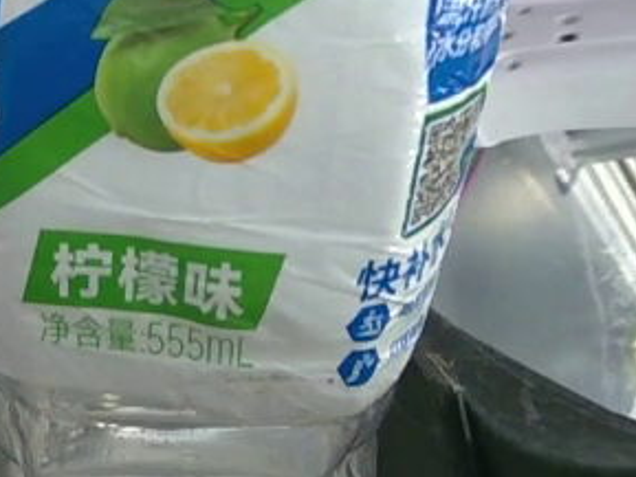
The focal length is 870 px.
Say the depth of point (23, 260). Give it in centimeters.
~8.0 centimeters
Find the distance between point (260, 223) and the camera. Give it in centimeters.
~7.8 centimeters
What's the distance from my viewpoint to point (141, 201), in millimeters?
~76 millimeters
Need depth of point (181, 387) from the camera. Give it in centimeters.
~8.8 centimeters
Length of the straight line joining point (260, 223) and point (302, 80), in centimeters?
~1.4 centimeters
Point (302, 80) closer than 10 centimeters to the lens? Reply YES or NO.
YES
